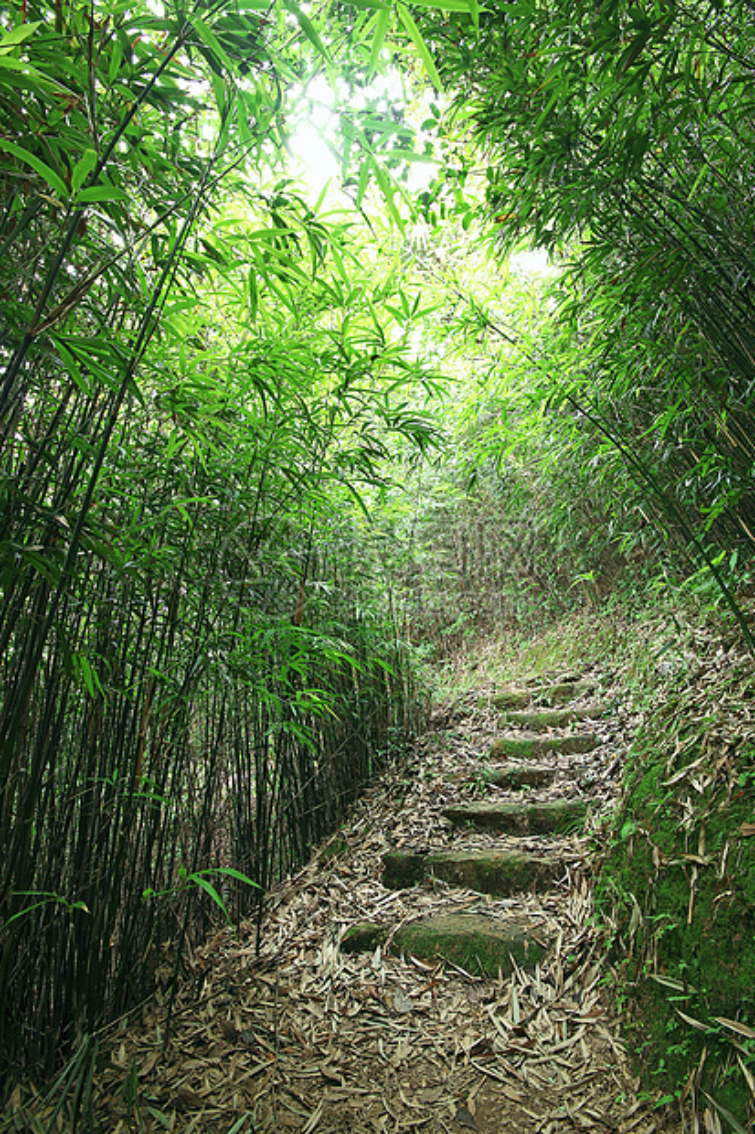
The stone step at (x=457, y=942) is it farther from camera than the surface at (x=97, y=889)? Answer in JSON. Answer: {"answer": true}
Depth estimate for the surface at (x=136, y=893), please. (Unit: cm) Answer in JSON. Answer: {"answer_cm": 201.4}
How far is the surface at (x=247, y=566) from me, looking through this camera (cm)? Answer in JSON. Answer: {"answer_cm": 218.1}
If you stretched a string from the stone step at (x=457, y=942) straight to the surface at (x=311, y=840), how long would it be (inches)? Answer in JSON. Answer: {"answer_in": 40.7}
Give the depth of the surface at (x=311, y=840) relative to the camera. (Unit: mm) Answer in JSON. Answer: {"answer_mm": 3279}
